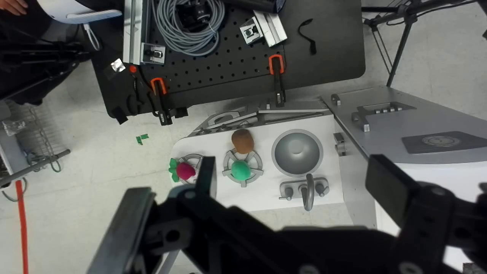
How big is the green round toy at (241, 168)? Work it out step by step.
Real size ≈ 6.1 cm
Opposite edges: (241, 160), (241, 180)
Apparent size = 180 - 160 = 20 px
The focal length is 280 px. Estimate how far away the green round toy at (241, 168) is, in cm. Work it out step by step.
Depth = focal length × real size / apparent size = 280 × 6.1 / 20 = 85.4 cm
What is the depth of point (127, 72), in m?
0.660
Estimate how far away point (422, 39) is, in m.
1.131
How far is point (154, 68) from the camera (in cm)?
64.2
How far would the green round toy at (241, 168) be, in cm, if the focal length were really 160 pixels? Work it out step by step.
Depth = focal length × real size / apparent size = 160 × 6.1 / 20 = 48.8 cm
